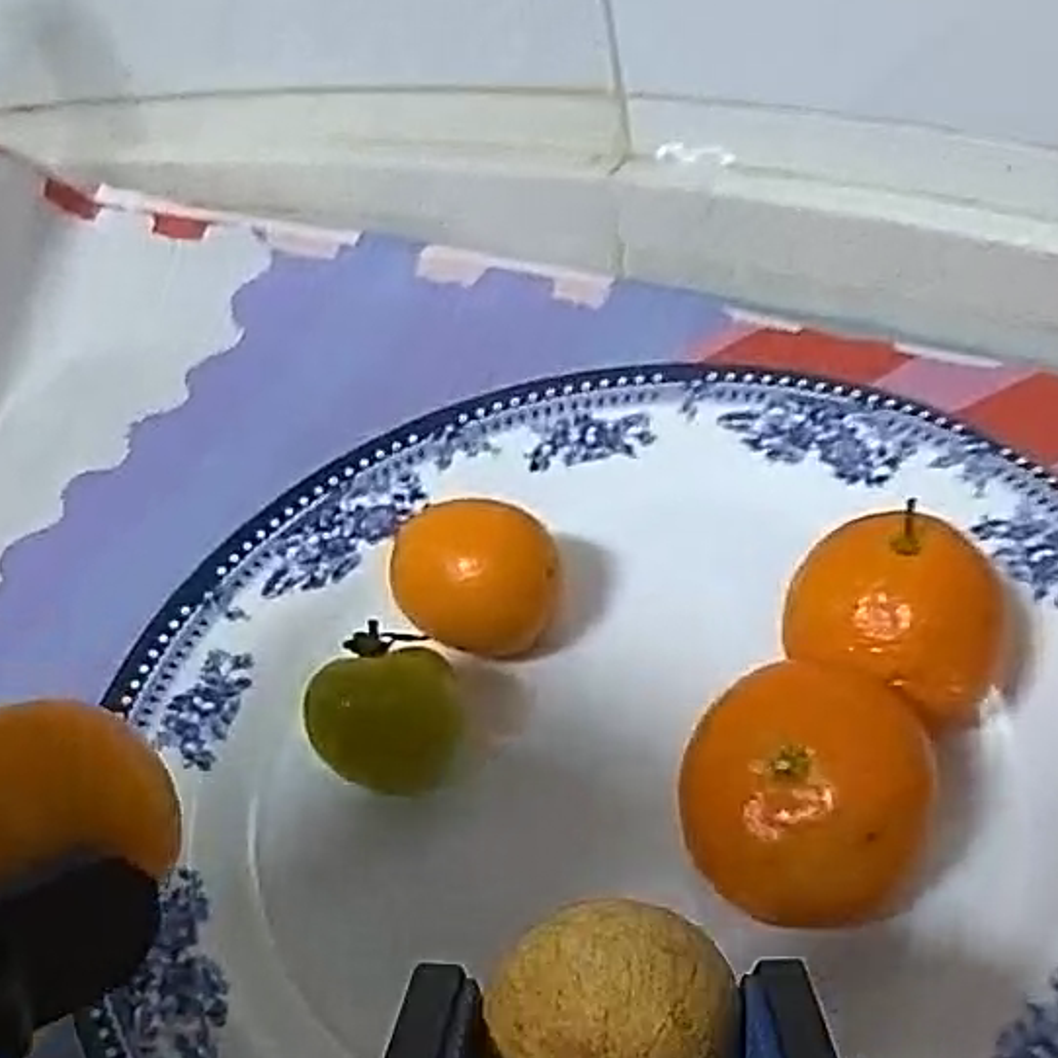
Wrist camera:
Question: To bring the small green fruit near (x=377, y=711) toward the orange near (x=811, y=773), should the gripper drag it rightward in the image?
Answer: yes

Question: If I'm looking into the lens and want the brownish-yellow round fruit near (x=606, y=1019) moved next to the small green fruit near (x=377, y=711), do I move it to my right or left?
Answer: right

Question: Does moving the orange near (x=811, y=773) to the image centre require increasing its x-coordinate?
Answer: no

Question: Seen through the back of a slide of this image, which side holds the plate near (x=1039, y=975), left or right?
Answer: left

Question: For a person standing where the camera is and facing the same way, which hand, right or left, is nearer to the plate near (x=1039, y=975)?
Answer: right

